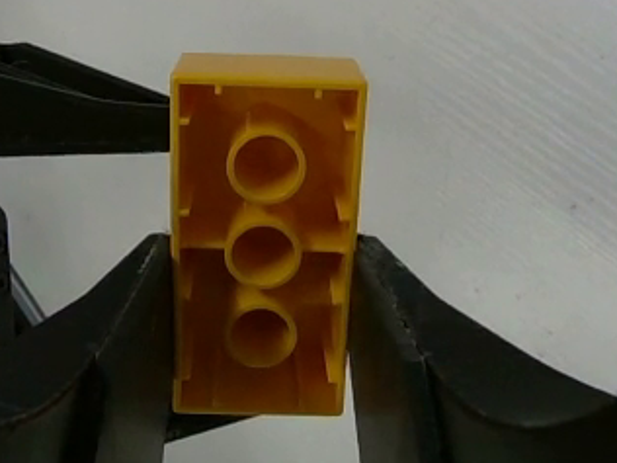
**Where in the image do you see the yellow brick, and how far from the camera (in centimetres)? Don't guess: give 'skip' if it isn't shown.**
268,245, 13.5 centimetres

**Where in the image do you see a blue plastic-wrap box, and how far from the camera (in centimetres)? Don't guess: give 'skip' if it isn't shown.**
skip

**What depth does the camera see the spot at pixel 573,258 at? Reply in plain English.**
The z-distance from the camera to the spot at pixel 573,258 is 31.3 centimetres.

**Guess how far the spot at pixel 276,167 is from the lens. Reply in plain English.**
The camera is separated from the spot at pixel 276,167 by 13.0 centimetres.

